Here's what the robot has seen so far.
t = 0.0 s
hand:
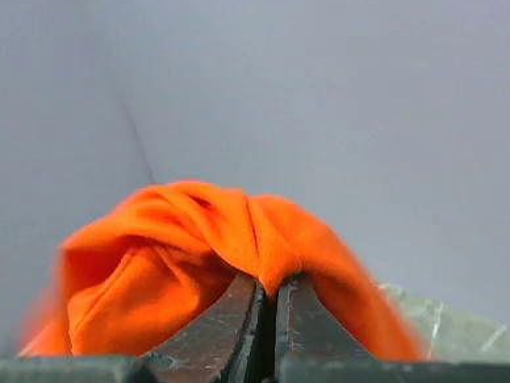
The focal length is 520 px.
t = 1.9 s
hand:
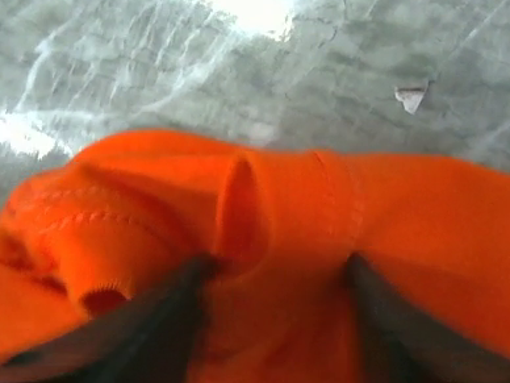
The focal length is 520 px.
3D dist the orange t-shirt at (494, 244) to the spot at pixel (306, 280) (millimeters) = 54
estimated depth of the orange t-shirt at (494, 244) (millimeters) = 137
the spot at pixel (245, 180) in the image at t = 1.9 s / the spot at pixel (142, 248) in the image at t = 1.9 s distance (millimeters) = 30
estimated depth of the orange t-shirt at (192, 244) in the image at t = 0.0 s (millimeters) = 138
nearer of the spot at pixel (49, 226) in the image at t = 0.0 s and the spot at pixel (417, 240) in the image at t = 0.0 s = spot at pixel (417, 240) in the image at t = 0.0 s
